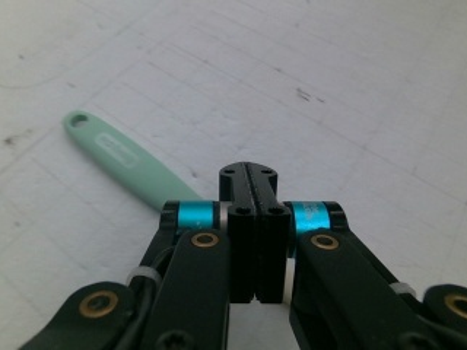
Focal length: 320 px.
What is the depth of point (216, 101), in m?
0.163
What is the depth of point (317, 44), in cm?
18.7
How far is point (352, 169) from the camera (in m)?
0.145
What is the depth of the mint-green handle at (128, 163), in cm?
14.8
